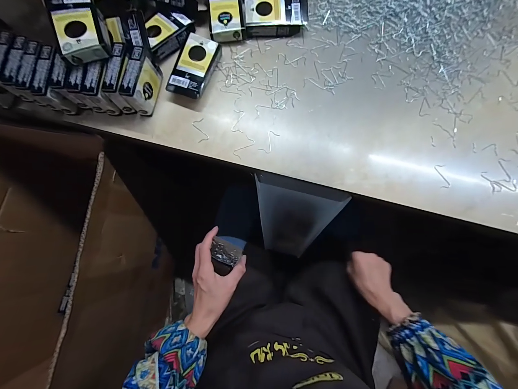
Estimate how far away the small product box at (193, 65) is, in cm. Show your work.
Edges: (207, 38), (183, 95)
Real size ≈ 9.6 cm
Size in pixels = √((207 − 183)² + (95 − 38)²) = 62 px
Focal length ≈ 220 px
Distance = focal length × real size / size in pixels = 220 × 9.6 / 62 = 34.1 cm
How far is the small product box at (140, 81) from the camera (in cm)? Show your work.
Edges: (144, 49), (128, 103)
Real size ≈ 8.0 cm
Size in pixels = √((144 − 128)² + (103 − 49)²) = 56 px
Distance = focal length × real size / size in pixels = 220 × 8.0 / 56 = 31.4 cm
